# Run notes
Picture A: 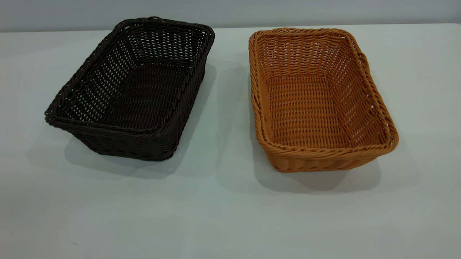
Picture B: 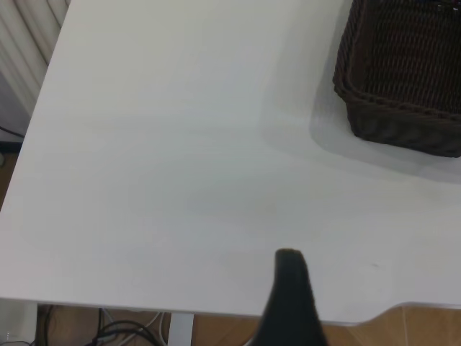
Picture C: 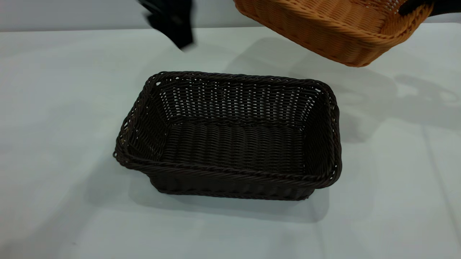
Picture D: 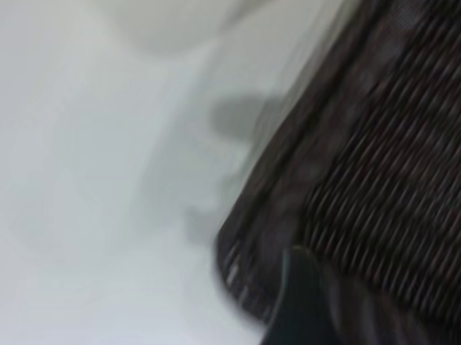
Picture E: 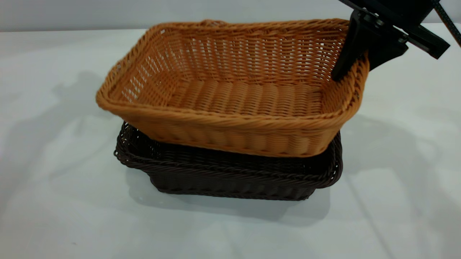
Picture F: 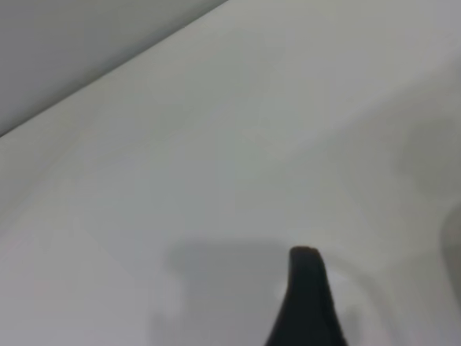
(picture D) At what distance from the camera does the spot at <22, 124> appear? Roughly 13.7 inches.
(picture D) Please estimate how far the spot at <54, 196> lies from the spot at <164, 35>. Best guess: 5.5 inches.
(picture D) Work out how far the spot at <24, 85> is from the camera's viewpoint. 13.6 inches from the camera.
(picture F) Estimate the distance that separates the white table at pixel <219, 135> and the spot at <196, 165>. Looks like 1.3 inches.
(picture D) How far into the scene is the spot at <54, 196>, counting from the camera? Its depth is about 13.7 inches.
